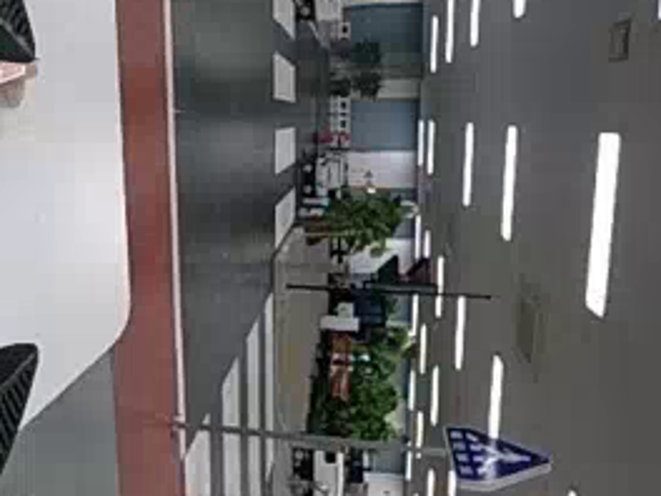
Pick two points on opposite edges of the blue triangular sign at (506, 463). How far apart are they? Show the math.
Physical span ~ 49.0 cm
Edge pixels: (448, 456), (550, 469)
Apparent span = sqrt((550 - 448)**2 + (469 - 456)**2) = 103 px
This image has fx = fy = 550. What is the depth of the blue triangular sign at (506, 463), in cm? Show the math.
Distance from the camera = focal length * physical span / apparent span = 550 * 49.0 / 103 = 261.7 cm
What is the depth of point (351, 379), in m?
11.693
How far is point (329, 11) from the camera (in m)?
8.886
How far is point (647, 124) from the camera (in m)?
3.187
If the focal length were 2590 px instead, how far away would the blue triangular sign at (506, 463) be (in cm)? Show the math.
Distance from the camera = focal length * physical span / apparent span = 2590 * 49.0 / 103 = 1232.1 cm
